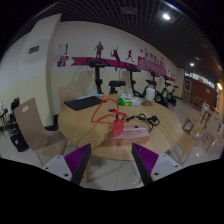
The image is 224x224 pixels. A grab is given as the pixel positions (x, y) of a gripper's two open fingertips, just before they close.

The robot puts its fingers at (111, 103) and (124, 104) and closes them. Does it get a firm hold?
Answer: No

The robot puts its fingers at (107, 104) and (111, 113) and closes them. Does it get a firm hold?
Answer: No

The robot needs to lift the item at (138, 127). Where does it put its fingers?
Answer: [[111, 110], [127, 111]]

